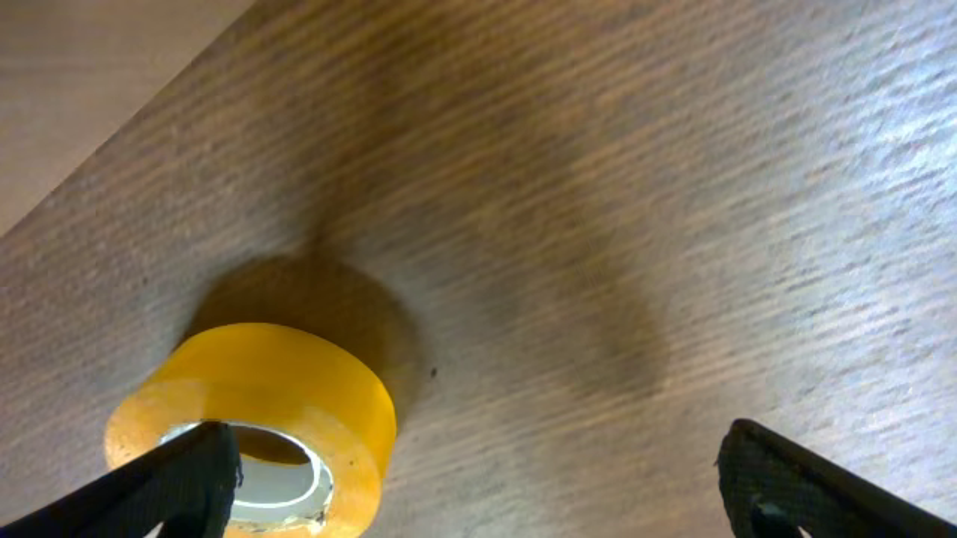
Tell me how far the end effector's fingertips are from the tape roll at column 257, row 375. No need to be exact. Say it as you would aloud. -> Four centimetres
